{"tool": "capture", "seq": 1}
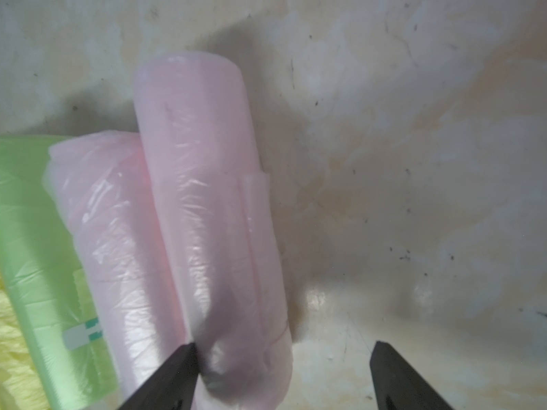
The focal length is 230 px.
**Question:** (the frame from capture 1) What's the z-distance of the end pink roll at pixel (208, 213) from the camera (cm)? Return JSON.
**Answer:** {"estimate_cm": 8.3}

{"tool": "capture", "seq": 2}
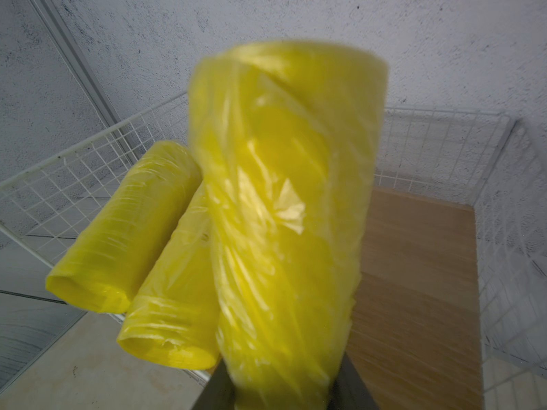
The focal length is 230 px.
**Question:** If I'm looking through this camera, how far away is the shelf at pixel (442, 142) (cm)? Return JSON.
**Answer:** {"estimate_cm": 29.8}

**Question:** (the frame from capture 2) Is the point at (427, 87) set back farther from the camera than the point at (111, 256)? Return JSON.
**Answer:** {"estimate": true}

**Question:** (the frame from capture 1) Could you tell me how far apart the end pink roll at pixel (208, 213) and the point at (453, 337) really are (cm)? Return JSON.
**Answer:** {"estimate_cm": 11.7}

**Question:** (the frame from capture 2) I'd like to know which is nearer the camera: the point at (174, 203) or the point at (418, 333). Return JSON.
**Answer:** {"estimate": "point at (418, 333)"}

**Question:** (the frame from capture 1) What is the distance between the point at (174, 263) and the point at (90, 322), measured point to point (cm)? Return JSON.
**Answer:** {"estimate_cm": 6.8}

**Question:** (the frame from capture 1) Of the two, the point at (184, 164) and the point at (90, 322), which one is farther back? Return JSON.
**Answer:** {"estimate": "point at (90, 322)"}

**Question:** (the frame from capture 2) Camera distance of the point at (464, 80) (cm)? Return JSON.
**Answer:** {"estimate_cm": 25.0}

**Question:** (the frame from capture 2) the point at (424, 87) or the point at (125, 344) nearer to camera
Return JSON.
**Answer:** {"estimate": "point at (125, 344)"}

